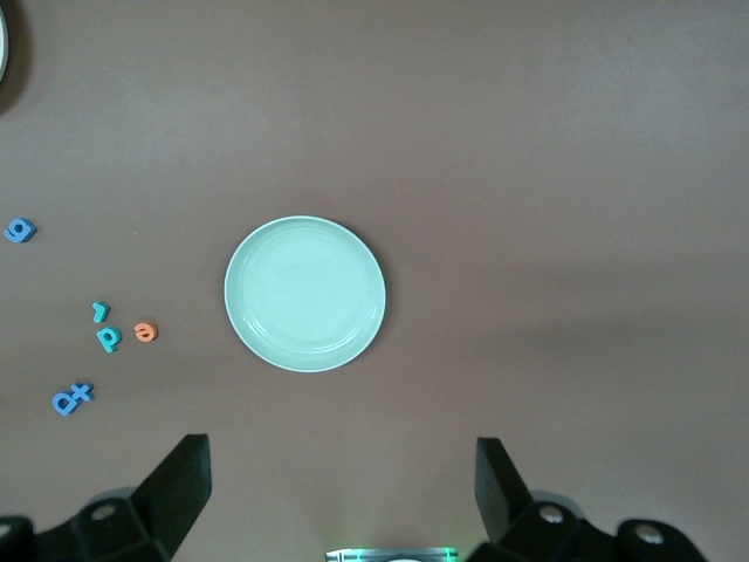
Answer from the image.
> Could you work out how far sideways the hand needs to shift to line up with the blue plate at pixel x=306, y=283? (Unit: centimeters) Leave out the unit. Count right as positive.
-7.5
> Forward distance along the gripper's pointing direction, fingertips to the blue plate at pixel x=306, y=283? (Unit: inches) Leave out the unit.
16.3
